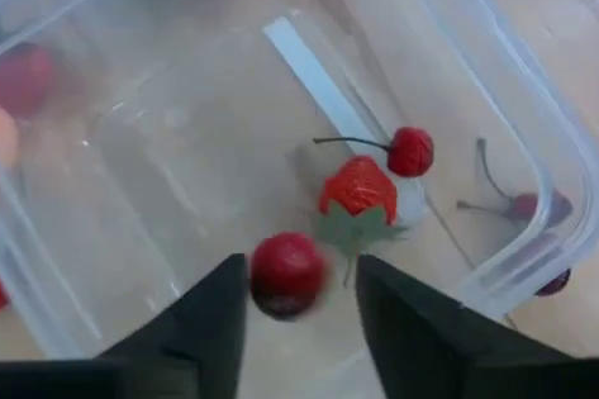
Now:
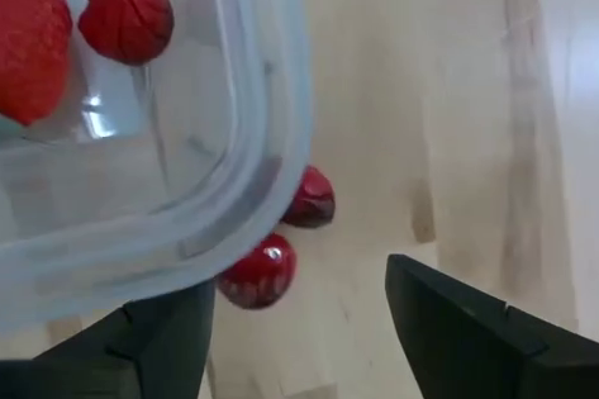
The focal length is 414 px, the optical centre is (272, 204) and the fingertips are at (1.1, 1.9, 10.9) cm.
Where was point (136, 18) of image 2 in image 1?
[424, 150]
